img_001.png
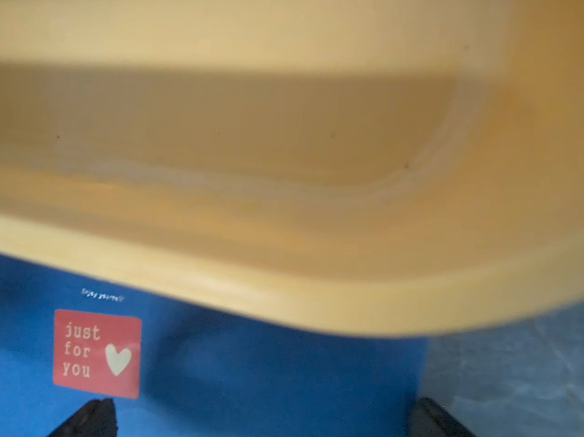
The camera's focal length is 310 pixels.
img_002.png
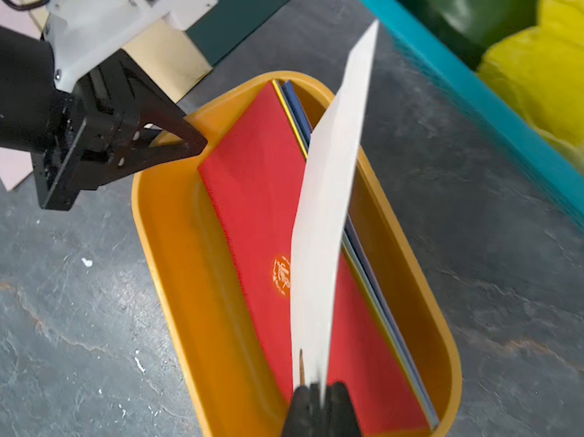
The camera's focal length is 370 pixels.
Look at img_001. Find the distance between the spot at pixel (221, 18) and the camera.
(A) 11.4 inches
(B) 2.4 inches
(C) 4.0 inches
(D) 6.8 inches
C
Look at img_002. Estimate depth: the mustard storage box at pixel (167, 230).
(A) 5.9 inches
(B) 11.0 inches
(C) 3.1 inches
B
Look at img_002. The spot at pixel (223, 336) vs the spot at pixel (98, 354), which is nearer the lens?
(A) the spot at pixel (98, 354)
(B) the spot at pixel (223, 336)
B
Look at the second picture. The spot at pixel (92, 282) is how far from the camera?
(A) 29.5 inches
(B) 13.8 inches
B
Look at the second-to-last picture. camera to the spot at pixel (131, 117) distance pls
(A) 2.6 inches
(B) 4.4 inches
B
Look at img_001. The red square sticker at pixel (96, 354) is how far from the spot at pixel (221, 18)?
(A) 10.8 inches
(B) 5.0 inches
B
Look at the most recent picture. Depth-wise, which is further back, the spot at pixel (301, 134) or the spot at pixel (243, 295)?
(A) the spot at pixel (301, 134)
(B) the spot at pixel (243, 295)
B
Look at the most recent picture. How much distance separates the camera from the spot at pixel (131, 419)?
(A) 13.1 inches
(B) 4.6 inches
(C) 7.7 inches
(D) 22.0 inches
A
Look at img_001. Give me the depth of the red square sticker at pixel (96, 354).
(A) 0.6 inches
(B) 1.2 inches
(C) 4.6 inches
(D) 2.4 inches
C
